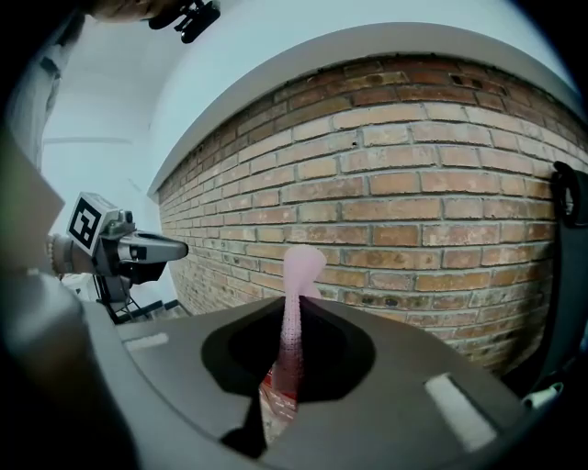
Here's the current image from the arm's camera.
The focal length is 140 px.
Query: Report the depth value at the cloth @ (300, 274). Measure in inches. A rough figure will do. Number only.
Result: 4
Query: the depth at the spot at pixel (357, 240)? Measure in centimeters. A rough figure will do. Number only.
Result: 32
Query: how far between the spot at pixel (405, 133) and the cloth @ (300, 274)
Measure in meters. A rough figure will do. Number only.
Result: 0.38
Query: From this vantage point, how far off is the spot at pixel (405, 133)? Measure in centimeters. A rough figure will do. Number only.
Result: 23
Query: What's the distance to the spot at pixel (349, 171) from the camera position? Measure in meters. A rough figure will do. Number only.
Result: 0.31
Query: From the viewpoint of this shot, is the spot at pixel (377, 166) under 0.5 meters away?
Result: yes
